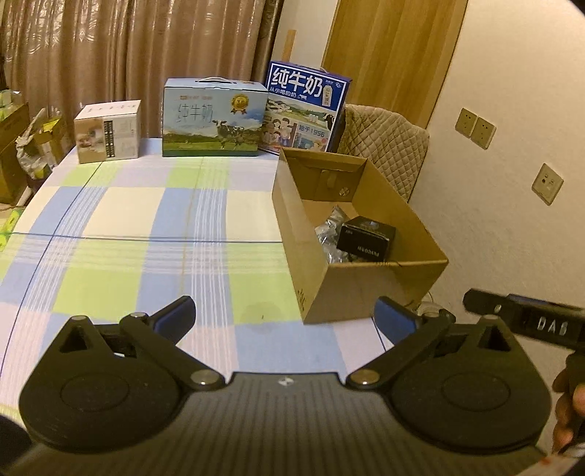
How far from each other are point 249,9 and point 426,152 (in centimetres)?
119.4

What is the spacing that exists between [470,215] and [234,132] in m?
0.817

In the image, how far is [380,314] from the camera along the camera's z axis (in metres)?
0.128

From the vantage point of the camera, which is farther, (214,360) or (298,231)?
(298,231)

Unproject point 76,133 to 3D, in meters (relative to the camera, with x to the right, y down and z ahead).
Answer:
(-0.551, -0.262, 0.527)

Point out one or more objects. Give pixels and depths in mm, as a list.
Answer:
- carry handle (214, 78): 679 mm
- desk (120, 205): 510 mm
- open brown cardboard box (366, 289): 363 mm

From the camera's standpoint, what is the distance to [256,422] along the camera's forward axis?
0.046 meters

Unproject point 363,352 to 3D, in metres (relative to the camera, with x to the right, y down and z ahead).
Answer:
(0.119, 0.182, 0.375)

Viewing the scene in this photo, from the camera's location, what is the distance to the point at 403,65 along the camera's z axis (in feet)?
2.509

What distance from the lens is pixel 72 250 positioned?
0.392 m

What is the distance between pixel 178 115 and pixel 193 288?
468mm

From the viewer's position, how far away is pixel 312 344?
0.374 m

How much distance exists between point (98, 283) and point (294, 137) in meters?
0.636

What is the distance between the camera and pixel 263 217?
22.94 inches

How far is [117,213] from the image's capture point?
490mm

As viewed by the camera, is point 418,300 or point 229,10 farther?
point 229,10

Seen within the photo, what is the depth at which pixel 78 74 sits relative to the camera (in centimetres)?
107.4

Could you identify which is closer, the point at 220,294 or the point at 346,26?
the point at 220,294
